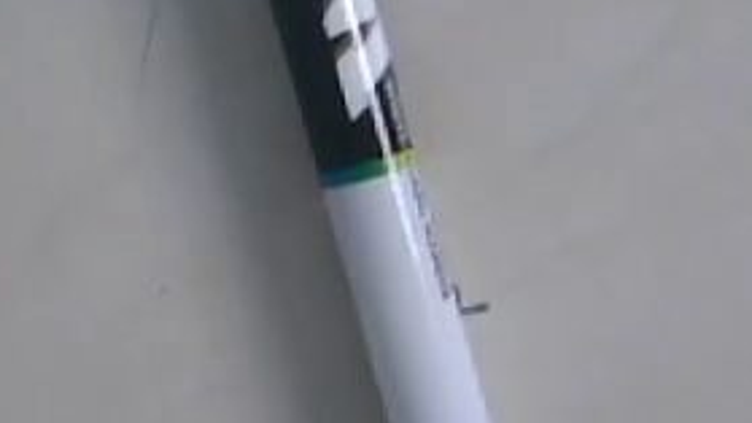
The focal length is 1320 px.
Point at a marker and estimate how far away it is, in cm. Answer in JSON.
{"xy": [421, 313], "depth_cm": 19.9}
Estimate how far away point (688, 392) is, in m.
0.214
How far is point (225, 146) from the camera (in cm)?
20.4
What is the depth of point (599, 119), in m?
0.204
